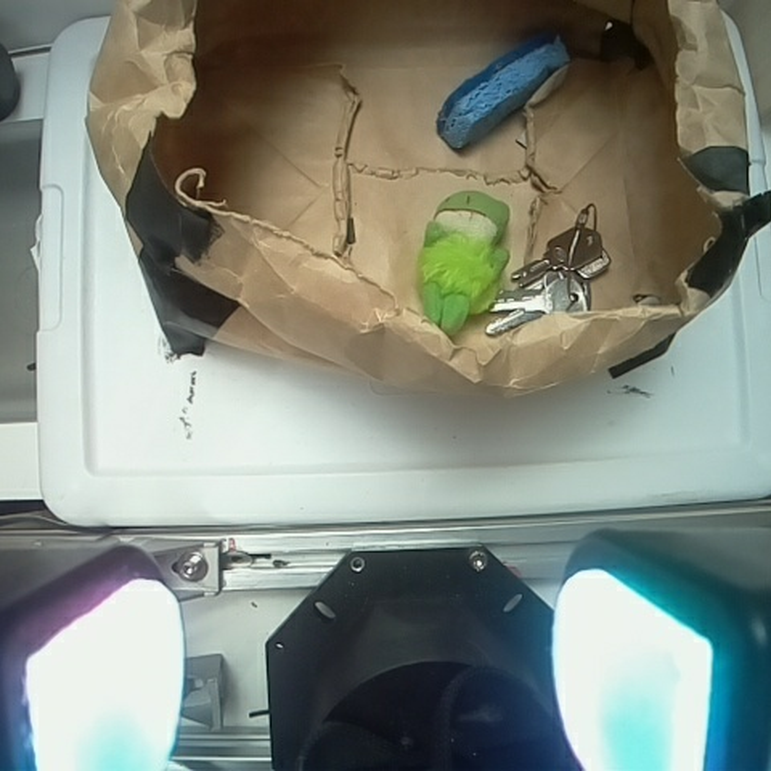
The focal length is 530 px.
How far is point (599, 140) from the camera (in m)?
0.28
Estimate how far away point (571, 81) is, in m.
0.28
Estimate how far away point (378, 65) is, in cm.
29.0
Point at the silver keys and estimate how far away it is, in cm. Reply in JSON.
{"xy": [553, 277], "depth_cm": 28.1}
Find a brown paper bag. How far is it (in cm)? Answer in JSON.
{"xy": [341, 330], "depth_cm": 16.9}
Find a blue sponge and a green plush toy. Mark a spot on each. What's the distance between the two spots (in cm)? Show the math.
Blue sponge: at (501, 89), depth ≈ 26.4 cm
Green plush toy: at (458, 265), depth ≈ 25.7 cm
Difference across the image ≈ 9.7 cm
Depth difference = 26.4 − 25.7 = 0.7 cm
Total distance = √(difference across the image² + depth difference²) = √(9.7² + 0.7²) = 9.7 cm
